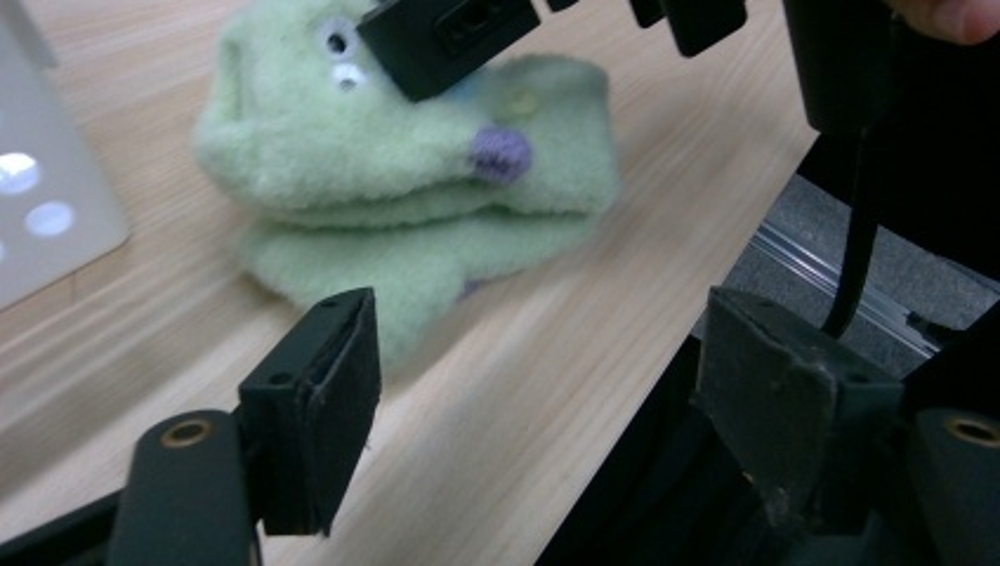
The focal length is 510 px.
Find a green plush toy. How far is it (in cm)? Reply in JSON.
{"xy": [411, 199], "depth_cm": 13.5}
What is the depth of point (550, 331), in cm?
15.7
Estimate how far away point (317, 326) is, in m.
0.081
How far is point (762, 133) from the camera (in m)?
0.238
